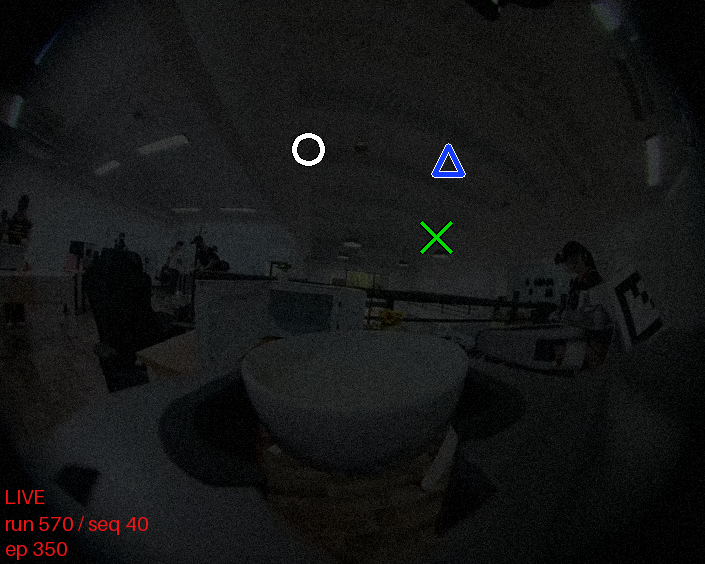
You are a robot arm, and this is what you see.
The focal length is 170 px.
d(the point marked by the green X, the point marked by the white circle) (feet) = 16.5
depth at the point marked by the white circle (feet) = 9.3
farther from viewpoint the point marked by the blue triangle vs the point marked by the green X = point marked by the green X
